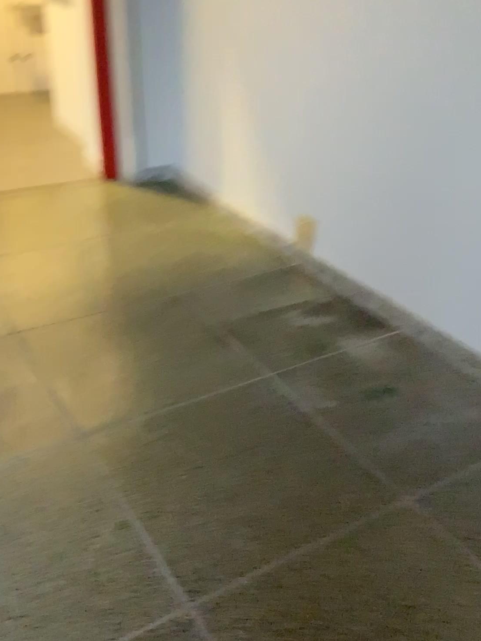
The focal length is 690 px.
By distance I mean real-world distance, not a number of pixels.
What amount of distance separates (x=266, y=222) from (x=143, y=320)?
942 mm

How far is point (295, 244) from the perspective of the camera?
10.4 ft

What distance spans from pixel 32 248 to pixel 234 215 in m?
1.02

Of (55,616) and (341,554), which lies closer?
(55,616)

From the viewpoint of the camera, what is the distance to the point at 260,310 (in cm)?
281

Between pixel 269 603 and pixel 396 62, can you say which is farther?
pixel 396 62

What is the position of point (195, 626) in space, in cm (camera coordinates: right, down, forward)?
(-10, 68, 151)

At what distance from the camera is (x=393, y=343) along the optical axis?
2.61 metres

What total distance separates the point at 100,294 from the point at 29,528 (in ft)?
4.27

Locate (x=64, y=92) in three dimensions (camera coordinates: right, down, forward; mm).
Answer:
(-1104, -1434, 4400)

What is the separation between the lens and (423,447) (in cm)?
208

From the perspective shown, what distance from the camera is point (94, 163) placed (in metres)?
4.22

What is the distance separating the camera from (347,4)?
2555 mm

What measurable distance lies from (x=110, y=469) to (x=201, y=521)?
1.08 ft

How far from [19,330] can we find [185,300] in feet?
2.18

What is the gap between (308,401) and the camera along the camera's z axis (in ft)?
7.45

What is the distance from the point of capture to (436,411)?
2236 millimetres

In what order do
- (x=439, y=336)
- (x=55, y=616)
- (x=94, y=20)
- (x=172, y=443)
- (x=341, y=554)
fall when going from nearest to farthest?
(x=55, y=616) → (x=341, y=554) → (x=172, y=443) → (x=439, y=336) → (x=94, y=20)

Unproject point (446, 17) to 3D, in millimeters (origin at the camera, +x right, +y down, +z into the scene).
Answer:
(645, -951, 2194)

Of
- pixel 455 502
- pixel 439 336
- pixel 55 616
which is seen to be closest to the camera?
pixel 55 616

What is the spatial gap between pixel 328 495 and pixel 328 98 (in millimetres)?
1626

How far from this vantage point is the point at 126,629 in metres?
1.50

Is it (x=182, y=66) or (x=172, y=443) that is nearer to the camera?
(x=172, y=443)
